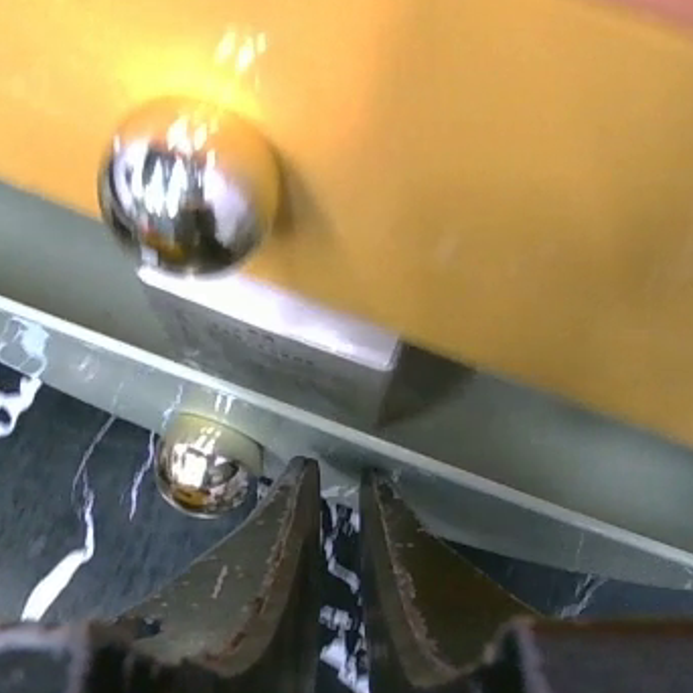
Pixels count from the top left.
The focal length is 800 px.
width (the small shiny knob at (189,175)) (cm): 2.1
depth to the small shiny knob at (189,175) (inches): 3.6
